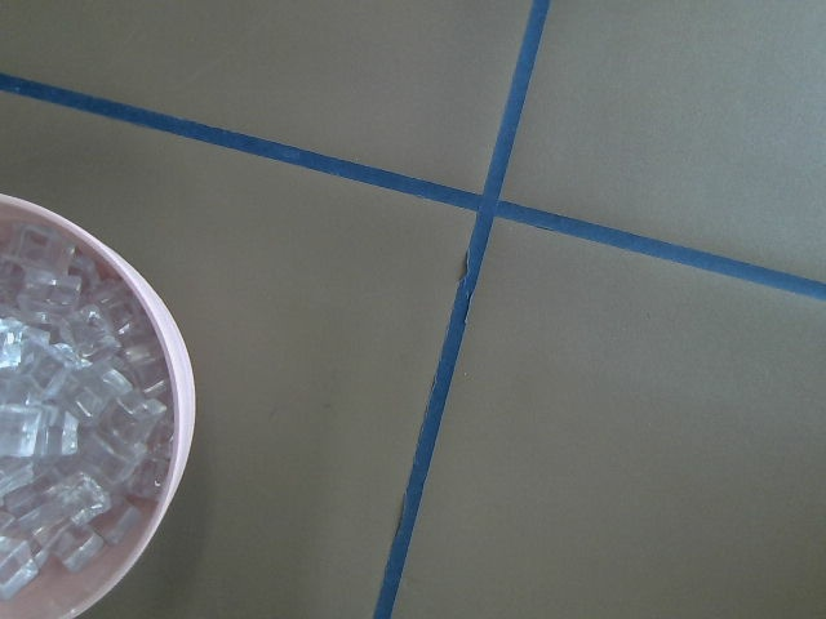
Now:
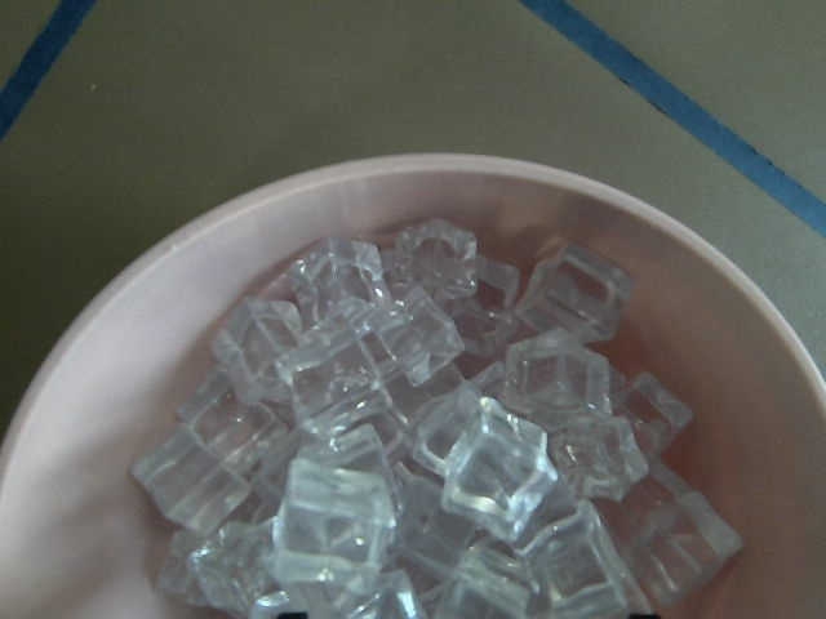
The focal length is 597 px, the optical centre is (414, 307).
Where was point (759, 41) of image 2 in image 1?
[183, 63]
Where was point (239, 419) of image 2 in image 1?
out of view
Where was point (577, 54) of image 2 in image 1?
[77, 114]
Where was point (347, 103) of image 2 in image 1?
out of view
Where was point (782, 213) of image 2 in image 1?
[240, 156]
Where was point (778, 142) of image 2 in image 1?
[219, 116]
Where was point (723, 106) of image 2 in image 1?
[176, 109]
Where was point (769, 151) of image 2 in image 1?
[216, 123]
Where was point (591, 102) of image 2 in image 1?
[96, 138]
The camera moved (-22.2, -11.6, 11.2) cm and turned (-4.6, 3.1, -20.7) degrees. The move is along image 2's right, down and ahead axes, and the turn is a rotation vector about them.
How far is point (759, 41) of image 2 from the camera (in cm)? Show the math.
Match in image 1: (183, 63)
Lens distortion: small
Corrected for the turn = (183, 63) rotated by (4.6, -3.1, 20.7) degrees = (252, -77)
Disparity in x = 252 − 759 = -507 px
Pixels from centre = 252 − 414 = -162 px
Depth = (focal length × move right − pixels from centre × move ahead) ÷ disparity = (597 × (-22.2) − (-162) × 11.2) ÷ (-507) = (-13253.4 − (-1814.4)) ÷ (-507) = -11439 ÷ (-507) = 22.6 cm
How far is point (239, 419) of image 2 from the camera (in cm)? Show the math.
Match in image 1: out of view, so can't triangulate
Depth ≈ 17.7 cm
